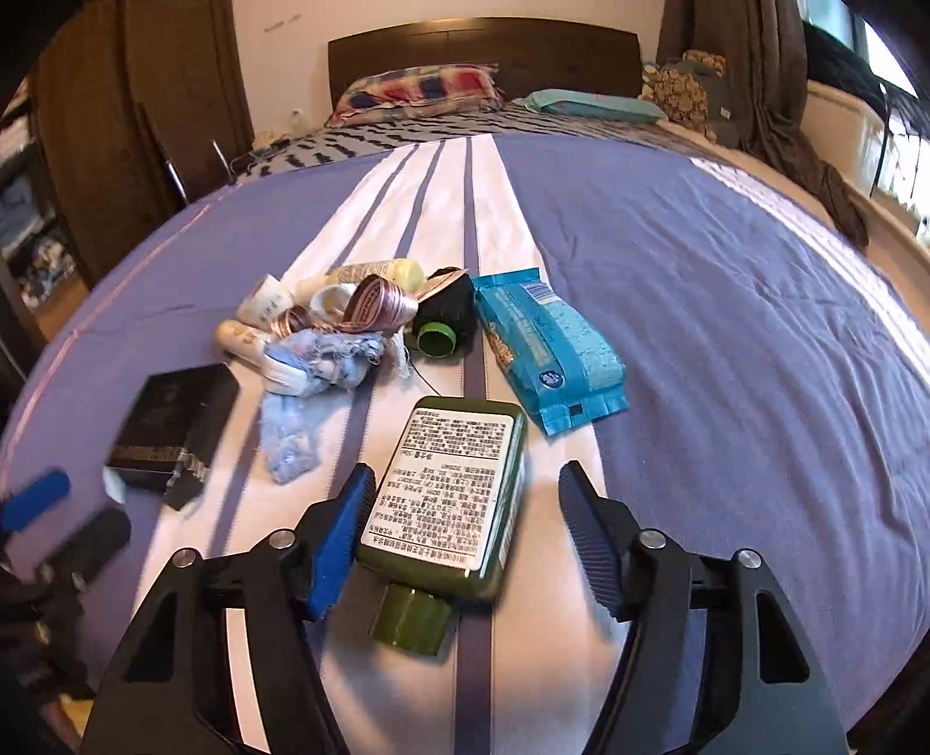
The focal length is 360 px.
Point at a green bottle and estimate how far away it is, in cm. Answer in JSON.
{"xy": [437, 533], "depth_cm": 8.8}
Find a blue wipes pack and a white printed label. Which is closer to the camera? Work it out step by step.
Blue wipes pack: at (567, 376), depth ≈ 13.2 cm
White printed label: at (437, 496), depth ≈ 9.6 cm
Depths: 9.6 < 13.2
Closer to the camera: white printed label
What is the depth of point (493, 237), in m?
0.256
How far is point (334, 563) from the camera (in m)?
0.076
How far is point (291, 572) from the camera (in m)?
0.064
